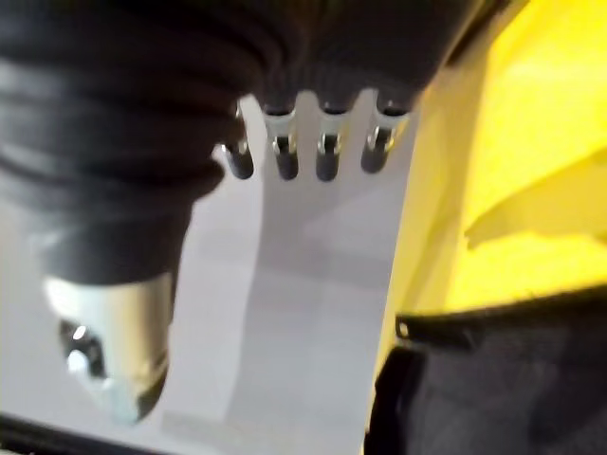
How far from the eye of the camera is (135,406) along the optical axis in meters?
0.129

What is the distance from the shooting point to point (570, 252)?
12.0 centimetres

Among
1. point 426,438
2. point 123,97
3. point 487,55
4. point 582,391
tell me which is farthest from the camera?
point 487,55

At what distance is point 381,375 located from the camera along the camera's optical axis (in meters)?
0.251

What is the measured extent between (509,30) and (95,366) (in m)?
0.296

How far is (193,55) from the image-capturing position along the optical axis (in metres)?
0.073

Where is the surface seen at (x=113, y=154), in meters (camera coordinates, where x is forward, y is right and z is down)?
(0.076, -0.045, -0.022)

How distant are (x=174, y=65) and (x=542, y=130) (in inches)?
6.79

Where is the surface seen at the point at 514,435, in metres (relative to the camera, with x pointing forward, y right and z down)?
(0.116, 0.088, 0.075)

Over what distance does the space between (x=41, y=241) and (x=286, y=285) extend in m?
0.537

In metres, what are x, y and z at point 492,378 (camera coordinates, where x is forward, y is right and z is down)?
(0.134, 0.091, 0.061)

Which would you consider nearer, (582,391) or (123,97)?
(123,97)

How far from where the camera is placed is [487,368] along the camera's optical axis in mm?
135

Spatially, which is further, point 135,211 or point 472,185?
point 472,185

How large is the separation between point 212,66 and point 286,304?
554mm

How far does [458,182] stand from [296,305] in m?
0.423

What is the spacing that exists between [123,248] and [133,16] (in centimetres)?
5.9

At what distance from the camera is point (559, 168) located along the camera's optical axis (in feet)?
0.437

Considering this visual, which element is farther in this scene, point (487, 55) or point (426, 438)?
point (487, 55)

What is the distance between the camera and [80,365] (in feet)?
0.348

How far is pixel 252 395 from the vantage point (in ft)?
1.904

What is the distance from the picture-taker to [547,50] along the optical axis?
153 mm

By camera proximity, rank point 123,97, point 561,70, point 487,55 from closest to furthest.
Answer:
1. point 123,97
2. point 561,70
3. point 487,55
